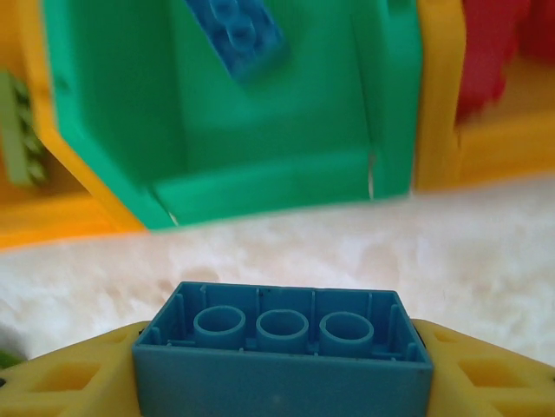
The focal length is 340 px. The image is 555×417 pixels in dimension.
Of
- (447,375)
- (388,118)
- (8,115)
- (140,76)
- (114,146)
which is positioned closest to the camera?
(447,375)

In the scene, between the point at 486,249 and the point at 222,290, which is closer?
the point at 222,290

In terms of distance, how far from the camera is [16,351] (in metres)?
0.228

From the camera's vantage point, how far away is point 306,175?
13.8 cm

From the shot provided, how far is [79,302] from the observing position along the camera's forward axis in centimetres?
21.5

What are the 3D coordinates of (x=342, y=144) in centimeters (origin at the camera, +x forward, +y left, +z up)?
(17.2, -3.2, 3.4)

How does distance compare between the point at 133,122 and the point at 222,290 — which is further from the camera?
the point at 133,122

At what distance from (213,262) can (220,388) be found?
4.80 inches

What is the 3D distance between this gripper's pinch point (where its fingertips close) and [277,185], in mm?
68

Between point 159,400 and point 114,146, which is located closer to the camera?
point 159,400

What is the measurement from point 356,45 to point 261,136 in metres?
0.065

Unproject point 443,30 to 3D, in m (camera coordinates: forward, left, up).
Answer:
(0.092, -0.045, 0.049)

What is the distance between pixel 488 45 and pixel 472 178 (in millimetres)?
50

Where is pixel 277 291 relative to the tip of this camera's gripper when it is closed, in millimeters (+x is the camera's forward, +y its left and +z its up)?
(6, 1, 12)

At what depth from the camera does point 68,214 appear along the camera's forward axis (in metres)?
0.165

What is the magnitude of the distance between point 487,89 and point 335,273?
107mm

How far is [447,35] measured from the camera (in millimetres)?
92

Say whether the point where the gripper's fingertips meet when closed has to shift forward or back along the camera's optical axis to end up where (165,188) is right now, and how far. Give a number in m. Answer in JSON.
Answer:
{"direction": "forward", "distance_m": 0.051}

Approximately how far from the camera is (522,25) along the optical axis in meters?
0.142

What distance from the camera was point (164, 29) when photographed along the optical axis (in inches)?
7.21

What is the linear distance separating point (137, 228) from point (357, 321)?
0.392 feet

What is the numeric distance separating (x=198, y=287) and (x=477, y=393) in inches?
2.84

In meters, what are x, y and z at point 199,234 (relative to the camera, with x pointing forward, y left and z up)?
(0.195, 0.045, -0.012)

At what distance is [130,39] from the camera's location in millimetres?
152

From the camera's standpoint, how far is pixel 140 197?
14.5 centimetres

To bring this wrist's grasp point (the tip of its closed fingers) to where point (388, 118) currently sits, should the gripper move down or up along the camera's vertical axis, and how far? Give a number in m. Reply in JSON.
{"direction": "up", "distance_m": 0.066}

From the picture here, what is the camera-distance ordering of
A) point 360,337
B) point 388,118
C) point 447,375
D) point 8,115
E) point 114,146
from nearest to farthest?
point 447,375 < point 360,337 < point 388,118 < point 114,146 < point 8,115
